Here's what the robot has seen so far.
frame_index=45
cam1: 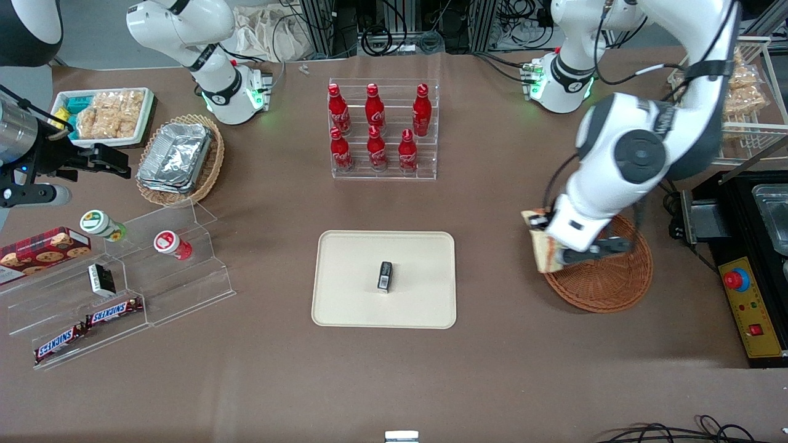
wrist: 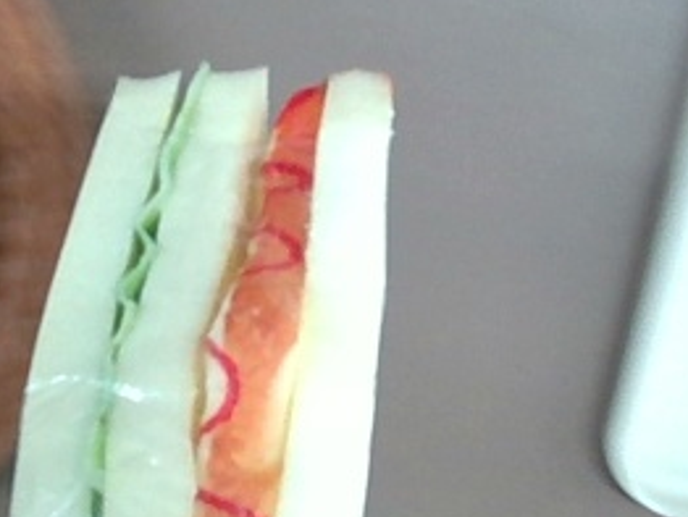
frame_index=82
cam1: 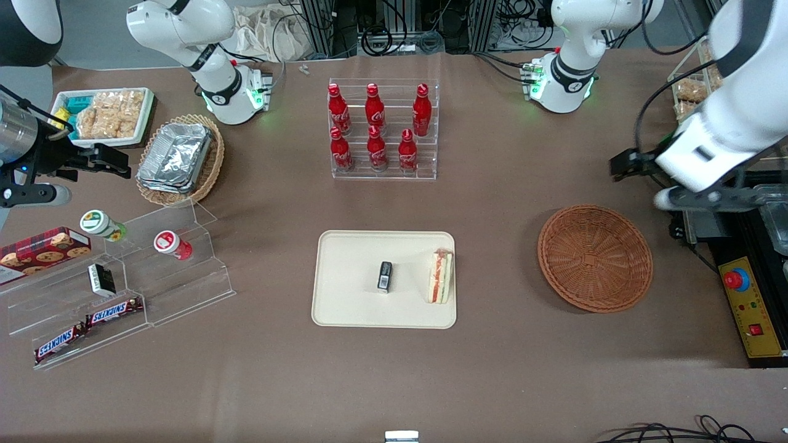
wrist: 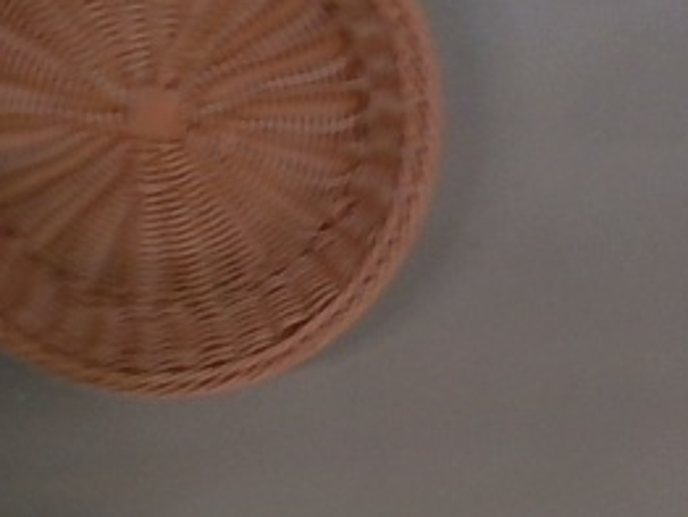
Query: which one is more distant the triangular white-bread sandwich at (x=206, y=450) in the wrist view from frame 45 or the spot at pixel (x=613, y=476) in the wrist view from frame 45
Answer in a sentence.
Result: Of the triangular white-bread sandwich at (x=206, y=450) in the wrist view from frame 45 and the spot at pixel (x=613, y=476) in the wrist view from frame 45, the camera is farther from the spot at pixel (x=613, y=476) in the wrist view from frame 45.
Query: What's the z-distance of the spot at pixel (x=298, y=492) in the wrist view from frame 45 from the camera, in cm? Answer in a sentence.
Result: By my estimate, the spot at pixel (x=298, y=492) in the wrist view from frame 45 is 12 cm from the camera.
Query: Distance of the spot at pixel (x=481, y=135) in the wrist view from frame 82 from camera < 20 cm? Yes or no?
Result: No.
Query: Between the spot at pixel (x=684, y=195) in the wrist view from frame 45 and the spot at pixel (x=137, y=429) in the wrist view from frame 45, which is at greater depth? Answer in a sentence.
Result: Between the spot at pixel (x=137, y=429) in the wrist view from frame 45 and the spot at pixel (x=684, y=195) in the wrist view from frame 45, the one that lies farther from the camera is the spot at pixel (x=684, y=195) in the wrist view from frame 45.
